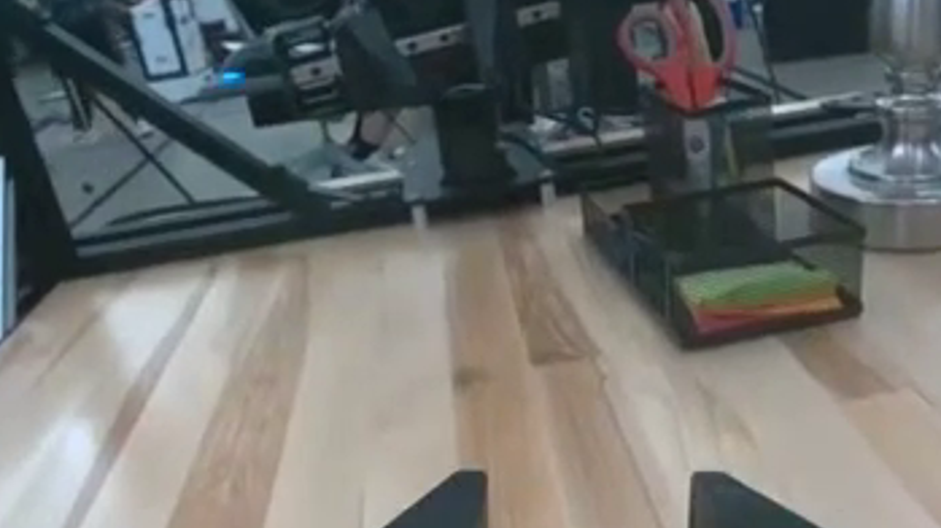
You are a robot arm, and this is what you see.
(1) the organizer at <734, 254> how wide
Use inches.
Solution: about 5.8 inches
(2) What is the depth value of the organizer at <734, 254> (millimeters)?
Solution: about 505 millimeters
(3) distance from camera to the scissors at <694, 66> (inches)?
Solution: about 21.4 inches
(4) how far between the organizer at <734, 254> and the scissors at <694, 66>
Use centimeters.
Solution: about 12.9 centimeters
